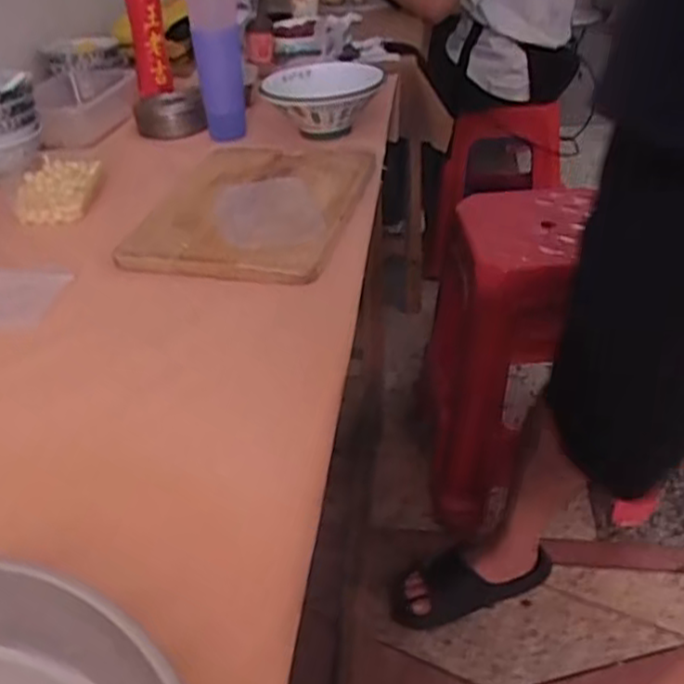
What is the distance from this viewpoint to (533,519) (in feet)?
4.43

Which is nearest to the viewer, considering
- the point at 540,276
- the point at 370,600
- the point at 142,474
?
the point at 142,474

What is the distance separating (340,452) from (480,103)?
0.96m

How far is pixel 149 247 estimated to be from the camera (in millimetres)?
786

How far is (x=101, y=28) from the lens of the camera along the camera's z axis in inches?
51.04

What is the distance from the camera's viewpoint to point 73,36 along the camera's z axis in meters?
1.33

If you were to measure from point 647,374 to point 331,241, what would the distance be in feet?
2.07

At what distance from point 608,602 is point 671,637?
0.10 metres

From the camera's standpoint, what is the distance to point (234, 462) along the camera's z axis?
548mm

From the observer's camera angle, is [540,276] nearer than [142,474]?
No

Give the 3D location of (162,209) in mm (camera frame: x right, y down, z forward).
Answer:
(-210, -156, 846)

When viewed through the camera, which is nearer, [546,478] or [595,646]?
[595,646]

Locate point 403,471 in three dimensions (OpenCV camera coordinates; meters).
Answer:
(0.121, 0.256, 1.470)

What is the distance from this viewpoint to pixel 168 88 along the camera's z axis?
3.936 feet

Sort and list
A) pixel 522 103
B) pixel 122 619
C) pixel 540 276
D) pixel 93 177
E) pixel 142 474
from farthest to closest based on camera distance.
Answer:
pixel 522 103 > pixel 540 276 > pixel 93 177 > pixel 142 474 > pixel 122 619

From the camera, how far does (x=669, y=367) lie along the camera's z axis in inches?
44.82

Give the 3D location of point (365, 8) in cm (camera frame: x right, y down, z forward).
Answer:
(5.4, -78.0, 169.5)

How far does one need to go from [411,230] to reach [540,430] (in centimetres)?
68.4

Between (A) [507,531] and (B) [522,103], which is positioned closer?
(A) [507,531]

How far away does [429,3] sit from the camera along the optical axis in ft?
5.30

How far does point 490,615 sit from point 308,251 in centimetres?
74.8

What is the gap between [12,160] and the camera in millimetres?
970

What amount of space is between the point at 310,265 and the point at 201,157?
366 mm
